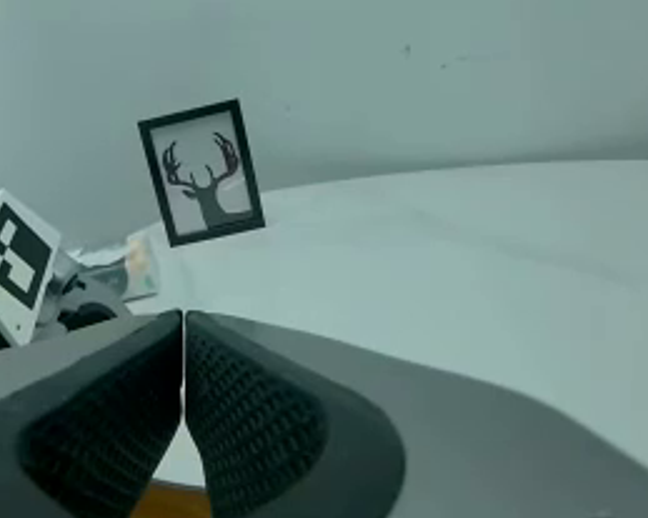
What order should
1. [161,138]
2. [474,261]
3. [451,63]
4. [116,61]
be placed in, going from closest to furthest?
[474,261] → [161,138] → [451,63] → [116,61]

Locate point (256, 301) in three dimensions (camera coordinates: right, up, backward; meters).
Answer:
(-0.073, -0.049, -0.433)

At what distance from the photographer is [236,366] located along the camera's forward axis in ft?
0.314

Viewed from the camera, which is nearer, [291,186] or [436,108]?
[436,108]

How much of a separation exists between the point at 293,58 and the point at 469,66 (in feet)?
1.049

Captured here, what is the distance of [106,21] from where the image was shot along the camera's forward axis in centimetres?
71.9

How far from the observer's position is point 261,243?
54.9cm

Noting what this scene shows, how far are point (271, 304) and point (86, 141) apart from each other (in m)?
0.922

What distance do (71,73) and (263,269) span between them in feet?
2.980

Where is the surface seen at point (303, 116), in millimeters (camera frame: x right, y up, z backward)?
(-30, 278, -727)

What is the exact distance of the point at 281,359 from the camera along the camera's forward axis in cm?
9.5

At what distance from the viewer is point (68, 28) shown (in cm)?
76.1

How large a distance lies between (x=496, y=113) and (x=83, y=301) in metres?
0.667

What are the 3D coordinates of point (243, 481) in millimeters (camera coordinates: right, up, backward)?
(-16, -56, -94)

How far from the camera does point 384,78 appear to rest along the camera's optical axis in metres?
0.649

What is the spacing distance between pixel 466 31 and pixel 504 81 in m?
0.104

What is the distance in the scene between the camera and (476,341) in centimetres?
34.6

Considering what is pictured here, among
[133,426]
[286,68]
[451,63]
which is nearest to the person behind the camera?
[133,426]

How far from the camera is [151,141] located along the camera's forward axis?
48.1 cm

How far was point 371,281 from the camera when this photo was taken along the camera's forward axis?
44.3 centimetres

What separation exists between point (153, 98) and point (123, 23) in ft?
0.711

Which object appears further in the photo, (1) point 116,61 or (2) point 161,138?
(1) point 116,61
